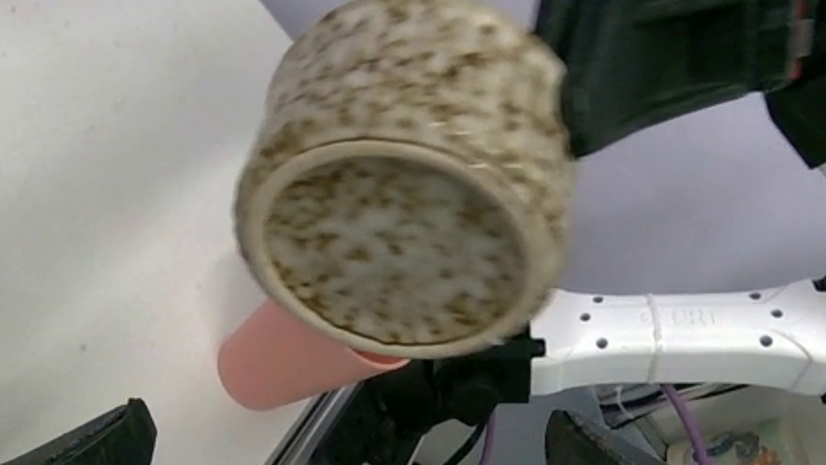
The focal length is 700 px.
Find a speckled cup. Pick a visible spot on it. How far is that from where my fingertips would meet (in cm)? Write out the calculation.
Where the fingertips would meet: at (346, 421), depth ≈ 14.9 cm
Speckled cup: at (405, 184), depth ≈ 12.1 cm
Forward = object depth - fingertip depth = 12.1 - 14.9 = -2.8 cm
Right of the fingertips ≈ 1.1 cm
Down from the fingertips ≈ -4.4 cm
Straight-line distance = √(forward² + right² + down²) = √((-2.8)² + 1.1² + (-4.4)²) = 5.3 cm
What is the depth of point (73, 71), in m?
0.495
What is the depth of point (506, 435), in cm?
67.6
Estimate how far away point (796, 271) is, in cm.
68.3
